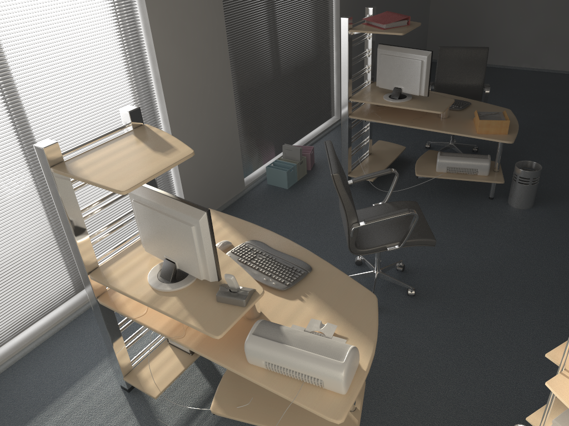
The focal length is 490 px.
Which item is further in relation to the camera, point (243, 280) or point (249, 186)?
point (249, 186)

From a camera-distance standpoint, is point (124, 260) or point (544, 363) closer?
point (124, 260)

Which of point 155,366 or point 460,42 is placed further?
point 460,42

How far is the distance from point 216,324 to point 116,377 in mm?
1298

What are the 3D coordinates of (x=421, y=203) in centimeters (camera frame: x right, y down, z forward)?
(124, -9, 447)

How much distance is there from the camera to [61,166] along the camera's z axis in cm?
211

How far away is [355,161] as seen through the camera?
17.4 feet

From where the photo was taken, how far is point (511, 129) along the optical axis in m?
3.95

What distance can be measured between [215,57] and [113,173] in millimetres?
2334

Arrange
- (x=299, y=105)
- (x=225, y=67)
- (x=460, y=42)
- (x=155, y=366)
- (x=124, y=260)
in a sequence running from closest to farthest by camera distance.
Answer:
(x=124, y=260) < (x=155, y=366) < (x=225, y=67) < (x=299, y=105) < (x=460, y=42)

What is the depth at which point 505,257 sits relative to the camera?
3731mm

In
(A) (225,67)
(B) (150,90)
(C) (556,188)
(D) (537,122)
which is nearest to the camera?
(B) (150,90)

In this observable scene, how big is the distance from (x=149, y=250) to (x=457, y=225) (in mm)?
2719

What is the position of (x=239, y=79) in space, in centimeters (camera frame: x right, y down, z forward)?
(-41, -122, 449)

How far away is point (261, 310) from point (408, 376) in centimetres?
108

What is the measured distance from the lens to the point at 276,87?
5012 mm

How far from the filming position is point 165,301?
2.21 metres

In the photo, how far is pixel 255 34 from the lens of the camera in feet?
14.9

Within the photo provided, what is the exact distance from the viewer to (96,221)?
352 cm

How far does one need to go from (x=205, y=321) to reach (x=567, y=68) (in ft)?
24.3

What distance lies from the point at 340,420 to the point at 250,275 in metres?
0.78

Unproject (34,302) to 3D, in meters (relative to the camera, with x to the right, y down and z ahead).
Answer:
(-1.66, 0.59, 3.26)

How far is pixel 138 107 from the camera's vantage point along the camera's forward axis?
7.97 feet
